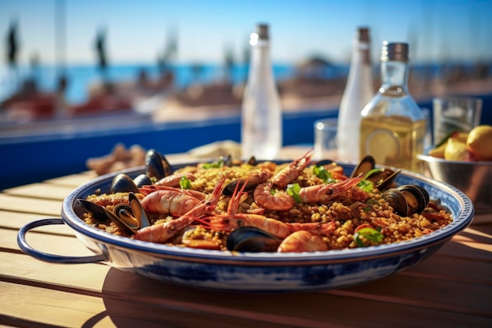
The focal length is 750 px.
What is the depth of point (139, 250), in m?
0.674
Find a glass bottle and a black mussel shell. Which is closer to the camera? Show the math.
Glass bottle: at (260, 102), depth ≈ 136.8 cm
Black mussel shell: at (104, 215), depth ≈ 81.4 cm
Compare the depths: 81.4 < 136.8
Answer: black mussel shell
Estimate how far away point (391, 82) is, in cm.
113.7
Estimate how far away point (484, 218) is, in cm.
97.0
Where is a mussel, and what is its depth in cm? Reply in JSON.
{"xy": [120, 214], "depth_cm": 80.5}
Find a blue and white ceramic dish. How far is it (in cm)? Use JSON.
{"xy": [254, 264], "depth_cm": 65.1}
